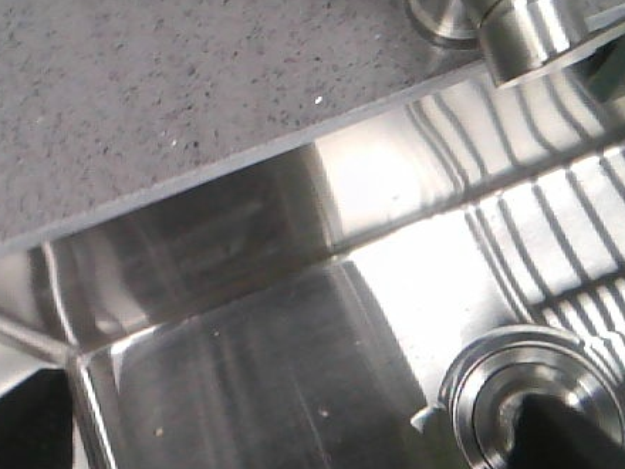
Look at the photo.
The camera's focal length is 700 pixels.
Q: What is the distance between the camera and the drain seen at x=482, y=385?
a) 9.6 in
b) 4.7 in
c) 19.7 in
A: c) 19.7 in
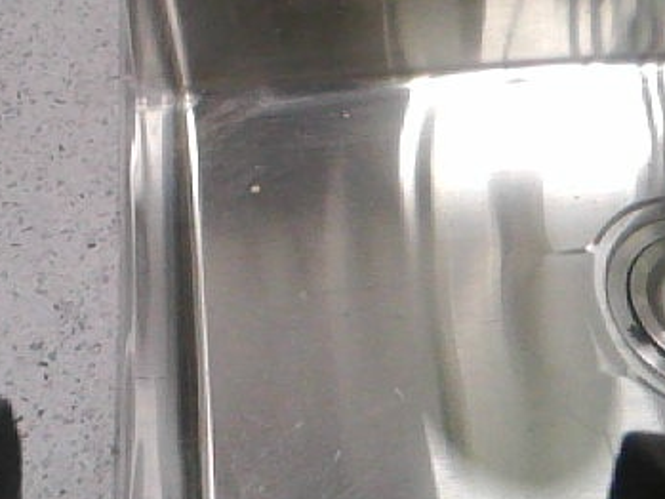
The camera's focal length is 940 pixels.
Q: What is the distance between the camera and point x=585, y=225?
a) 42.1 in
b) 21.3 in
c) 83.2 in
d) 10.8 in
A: b) 21.3 in
